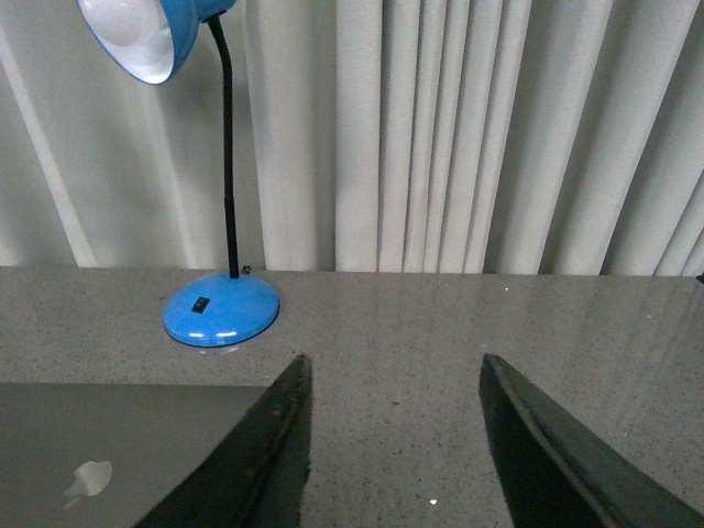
How far away does the point at [57, 146] sit from the point where this was shot? Answer in inches. A rough figure will do. Digits only.
Answer:
21
Which one is more in the foreground, the point at [436, 41] or the point at [47, 166]?
Answer:
point at [436, 41]
What distance separates the point at [378, 108] from the camera? Answer in inches. A rough figure will do. Digits only.
Answer:
19
What's the distance from my viewpoint to the point at [184, 245]? Answer in inches. A rough figure will do. Digits only.
Answer:
24
How far back from the lens is the point at [551, 143]? Answer in inches. A rough figure will do. Digits only.
Answer:
21
how far between the point at [57, 146] and the point at [436, 41]
Answer in inches. A rough figure will do. Digits only.
Answer:
18
Give the 3D distance separating the point at [47, 166] and the point at [551, 143]. Answer in inches. A rough figure will do. Digits only.
Answer:
24
